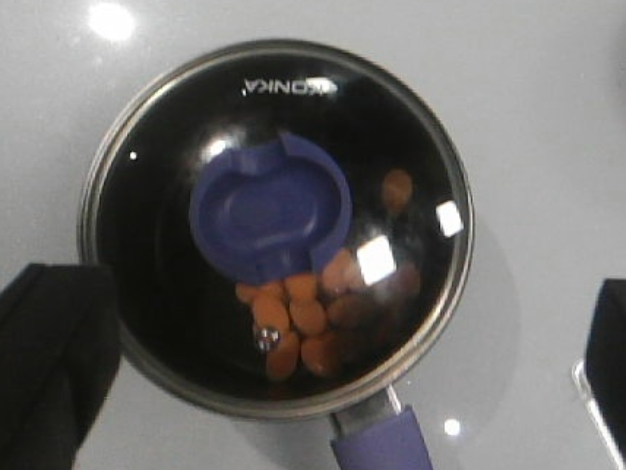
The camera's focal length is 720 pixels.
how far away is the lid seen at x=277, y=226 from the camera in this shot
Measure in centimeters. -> 28.2
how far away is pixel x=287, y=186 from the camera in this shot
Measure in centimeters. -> 28.4
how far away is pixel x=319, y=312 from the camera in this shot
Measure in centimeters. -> 31.7
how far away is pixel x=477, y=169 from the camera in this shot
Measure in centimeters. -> 41.1
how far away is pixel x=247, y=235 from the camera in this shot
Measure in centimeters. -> 28.1
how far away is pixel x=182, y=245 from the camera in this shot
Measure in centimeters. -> 33.4
